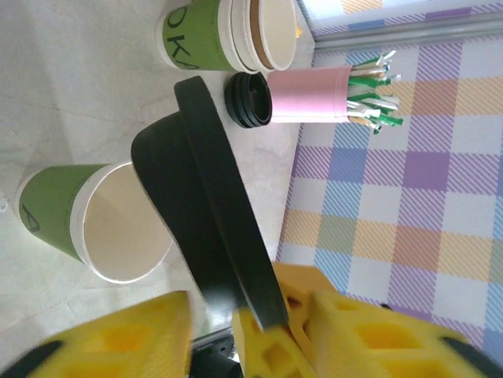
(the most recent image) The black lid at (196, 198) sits 7.6 centimeters from the camera.
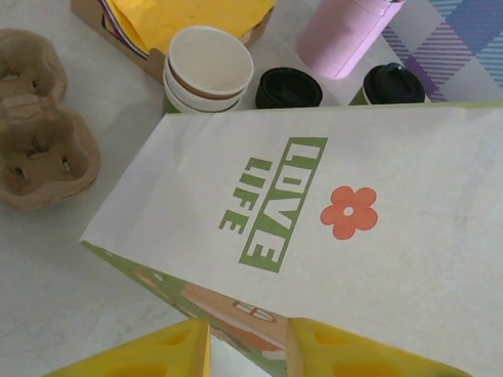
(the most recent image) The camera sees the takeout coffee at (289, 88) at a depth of 58.1 centimeters.
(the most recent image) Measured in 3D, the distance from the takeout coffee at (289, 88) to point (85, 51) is 28.3 centimeters.
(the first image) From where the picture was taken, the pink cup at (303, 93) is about 56.9 centimeters away.
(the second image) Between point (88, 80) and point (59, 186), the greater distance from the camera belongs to point (88, 80).
